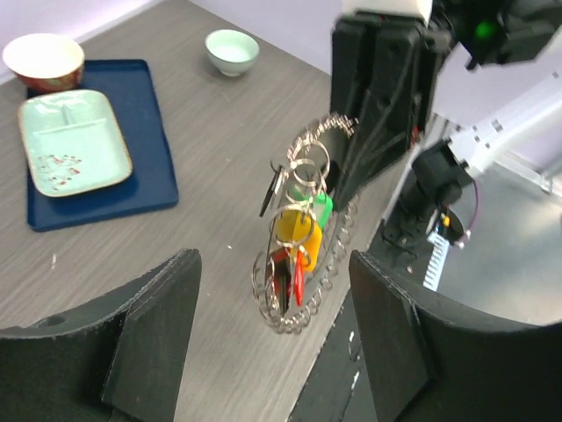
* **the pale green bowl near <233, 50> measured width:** 113 millimeters
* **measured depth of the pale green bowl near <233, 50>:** 735 millimeters
